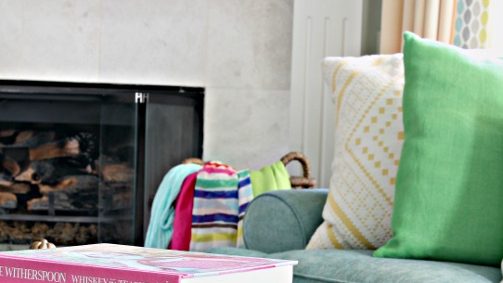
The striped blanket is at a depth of 4.4 meters.
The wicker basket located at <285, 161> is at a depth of 4.8 meters.
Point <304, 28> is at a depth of 5.0 meters.
